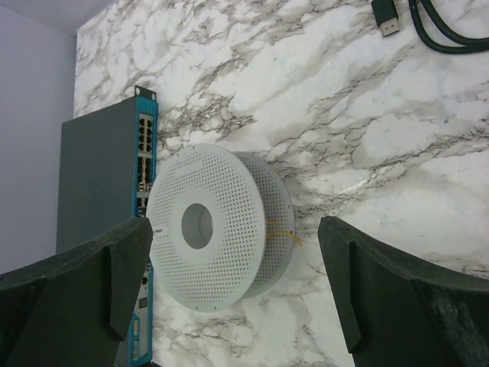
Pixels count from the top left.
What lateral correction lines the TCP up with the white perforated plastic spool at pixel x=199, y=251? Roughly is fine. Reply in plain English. In the left-right direction, the white perforated plastic spool at pixel x=199, y=251 is displaced from the claw by 5 cm to the left.
